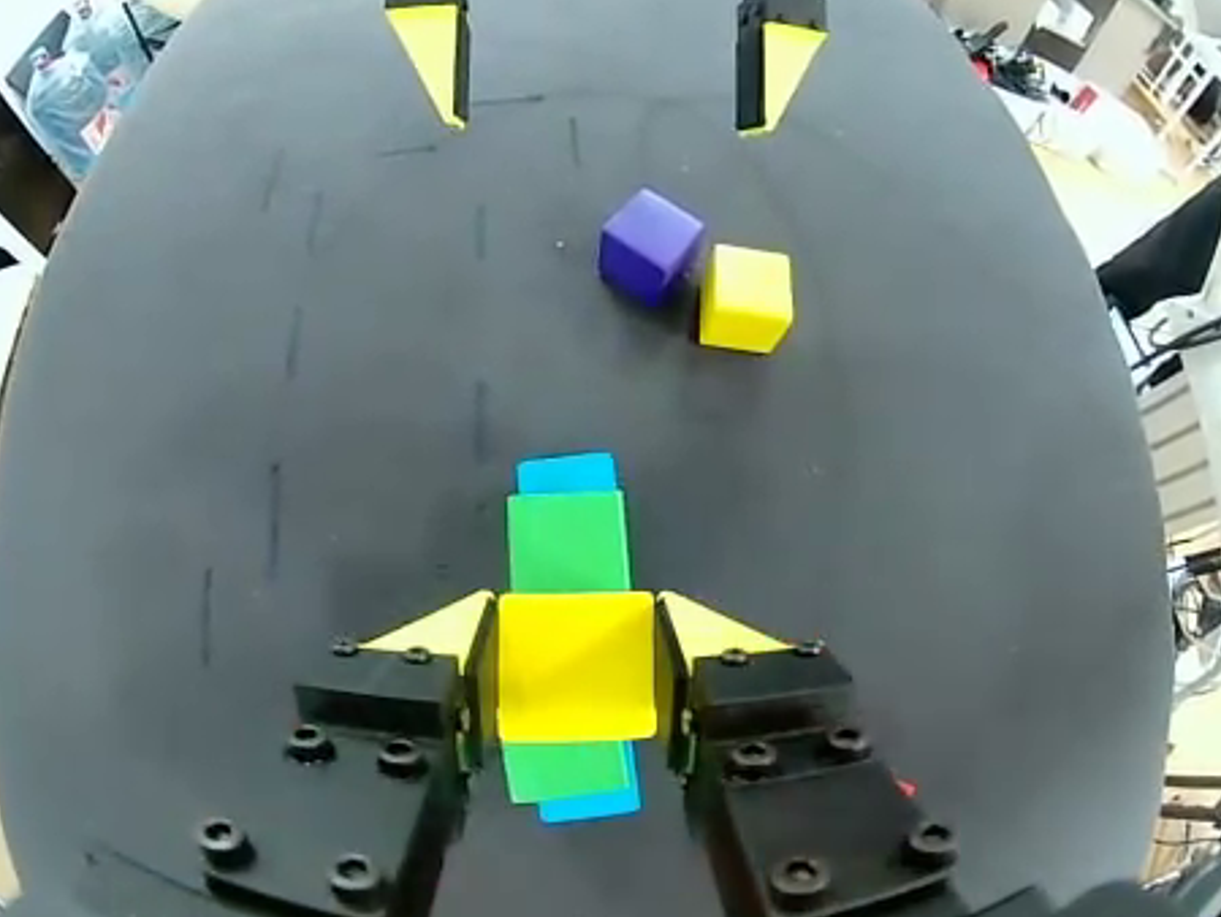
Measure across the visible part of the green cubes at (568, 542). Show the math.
Real size ≈ 2.9 cm
Edge pixels: (511, 545), (625, 540)
Size in pixels = √((625 - 511)² + (545 - 540)²) = 114 px
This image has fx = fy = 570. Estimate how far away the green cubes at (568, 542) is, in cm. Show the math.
Depth = focal length × real size / size in pixels = 570 × 2.9 / 114 = 14.5 cm
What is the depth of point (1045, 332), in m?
0.237
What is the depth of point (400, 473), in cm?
20.7
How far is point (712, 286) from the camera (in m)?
0.209
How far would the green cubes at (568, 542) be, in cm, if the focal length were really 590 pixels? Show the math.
Depth = focal length × real size / size in pixels = 590 × 2.9 / 114 = 15.0 cm
